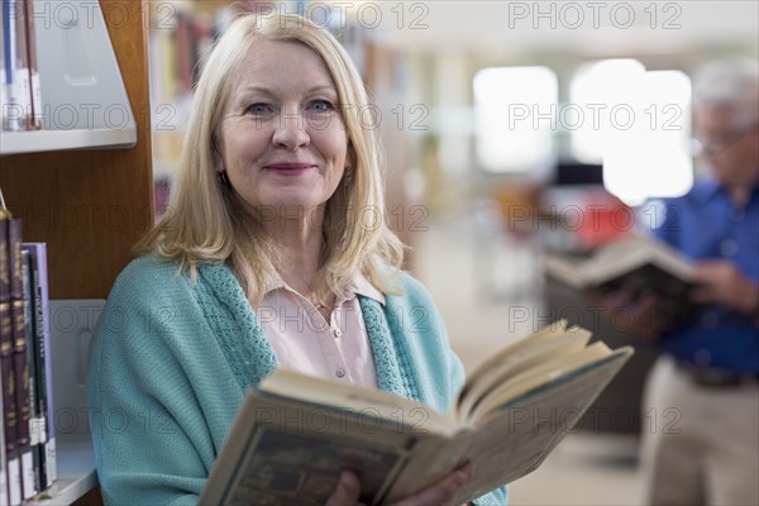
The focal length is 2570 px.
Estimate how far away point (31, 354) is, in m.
2.459
